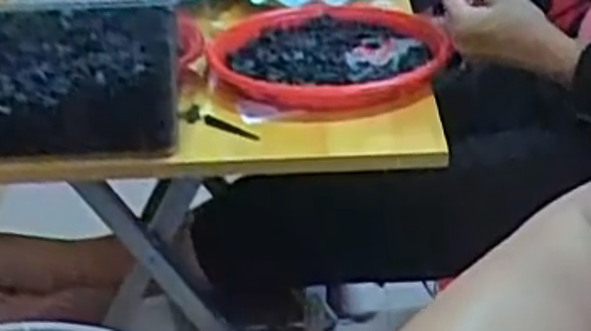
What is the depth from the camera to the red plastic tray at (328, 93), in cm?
100.3
